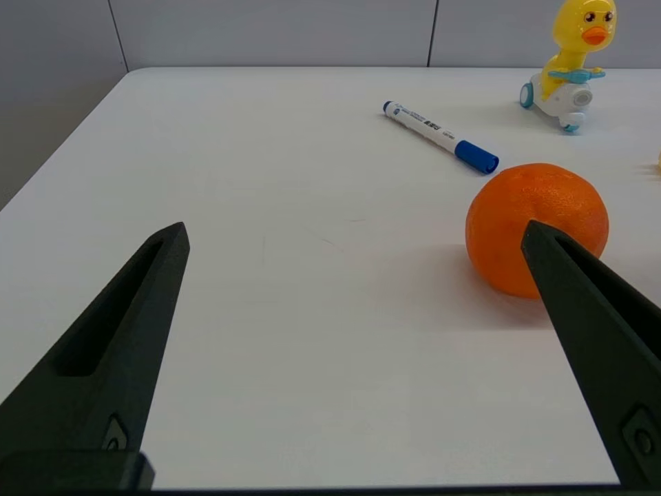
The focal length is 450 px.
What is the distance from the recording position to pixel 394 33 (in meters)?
0.574

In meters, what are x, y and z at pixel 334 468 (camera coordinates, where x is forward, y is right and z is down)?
(0.195, 0.002, 0.098)

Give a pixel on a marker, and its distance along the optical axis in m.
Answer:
[438,136], 0.416 m

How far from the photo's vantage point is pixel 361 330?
0.836 feet

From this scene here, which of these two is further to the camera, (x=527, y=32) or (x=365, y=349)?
(x=527, y=32)

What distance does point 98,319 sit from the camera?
85 millimetres

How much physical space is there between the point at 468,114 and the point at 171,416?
1.368 feet

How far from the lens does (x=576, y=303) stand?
98 millimetres

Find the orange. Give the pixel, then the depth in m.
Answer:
[505, 220], 0.240 m

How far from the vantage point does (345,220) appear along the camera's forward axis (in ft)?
1.098

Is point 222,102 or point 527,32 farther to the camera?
point 527,32

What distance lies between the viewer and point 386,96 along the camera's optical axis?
0.522 metres

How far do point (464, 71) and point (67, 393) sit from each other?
615 millimetres

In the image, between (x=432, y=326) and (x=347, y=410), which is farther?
(x=432, y=326)

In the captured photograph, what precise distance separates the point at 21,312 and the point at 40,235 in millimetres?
78

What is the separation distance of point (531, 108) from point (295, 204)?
0.315m

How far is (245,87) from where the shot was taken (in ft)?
1.768

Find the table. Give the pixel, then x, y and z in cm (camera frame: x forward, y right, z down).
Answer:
(266, 171), at (38.8, -5.6, -6.6)

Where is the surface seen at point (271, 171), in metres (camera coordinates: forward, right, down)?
(0.390, -0.052, -0.067)

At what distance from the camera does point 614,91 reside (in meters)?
0.536
